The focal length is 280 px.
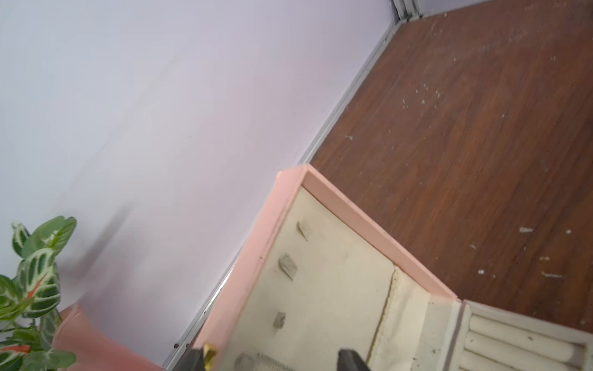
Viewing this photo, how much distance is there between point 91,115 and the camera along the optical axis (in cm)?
33.8

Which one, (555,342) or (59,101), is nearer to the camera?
(555,342)

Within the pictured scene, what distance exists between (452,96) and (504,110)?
0.074 metres

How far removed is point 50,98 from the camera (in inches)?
12.27

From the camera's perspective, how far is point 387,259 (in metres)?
0.217

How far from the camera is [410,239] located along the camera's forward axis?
1.167 ft

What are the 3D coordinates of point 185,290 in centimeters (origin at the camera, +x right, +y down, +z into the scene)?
(-19.9, 17.5, 47.1)

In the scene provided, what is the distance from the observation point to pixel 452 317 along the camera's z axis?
0.222 metres

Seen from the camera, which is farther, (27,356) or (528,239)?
(528,239)

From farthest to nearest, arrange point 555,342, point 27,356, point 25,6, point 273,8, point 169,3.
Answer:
point 273,8
point 169,3
point 25,6
point 27,356
point 555,342

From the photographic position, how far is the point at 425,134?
1.408 ft

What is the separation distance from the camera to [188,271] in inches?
18.43

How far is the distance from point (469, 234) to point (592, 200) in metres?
0.099

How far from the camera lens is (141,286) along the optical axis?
417mm

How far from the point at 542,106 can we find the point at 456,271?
0.215 metres

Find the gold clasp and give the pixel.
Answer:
(209, 353)

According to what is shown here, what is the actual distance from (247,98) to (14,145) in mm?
320

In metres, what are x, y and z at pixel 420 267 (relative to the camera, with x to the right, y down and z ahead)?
(0.092, 0.059, 0.222)
